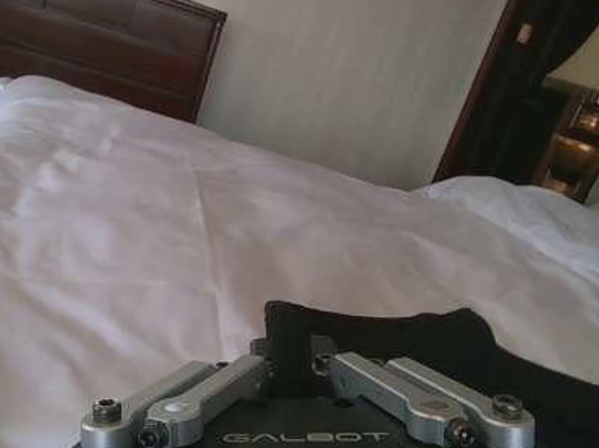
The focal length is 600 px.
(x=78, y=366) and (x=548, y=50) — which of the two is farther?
(x=548, y=50)

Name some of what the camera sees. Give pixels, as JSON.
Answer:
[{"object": "black fabric", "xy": [435, 348]}]

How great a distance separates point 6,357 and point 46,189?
13.73 inches

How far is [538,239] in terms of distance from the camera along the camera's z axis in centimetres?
130.1

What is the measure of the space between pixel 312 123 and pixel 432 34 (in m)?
0.842

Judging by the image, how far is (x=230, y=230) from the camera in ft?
2.436

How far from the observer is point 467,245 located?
1.108m

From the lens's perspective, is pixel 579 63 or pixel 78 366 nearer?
pixel 78 366

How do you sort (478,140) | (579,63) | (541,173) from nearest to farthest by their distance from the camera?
1. (579,63)
2. (541,173)
3. (478,140)

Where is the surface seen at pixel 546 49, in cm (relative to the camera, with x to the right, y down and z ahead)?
(136.0, -96.8, 338.6)

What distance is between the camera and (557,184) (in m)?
2.464

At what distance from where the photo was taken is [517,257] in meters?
1.165

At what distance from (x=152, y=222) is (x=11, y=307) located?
0.793 feet

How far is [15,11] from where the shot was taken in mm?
2407

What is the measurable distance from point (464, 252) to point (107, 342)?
28.26 inches

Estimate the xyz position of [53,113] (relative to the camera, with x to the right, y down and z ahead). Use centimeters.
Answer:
(-42.3, -19.1, 100.2)

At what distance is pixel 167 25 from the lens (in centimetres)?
258.6

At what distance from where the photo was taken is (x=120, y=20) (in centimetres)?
252.7
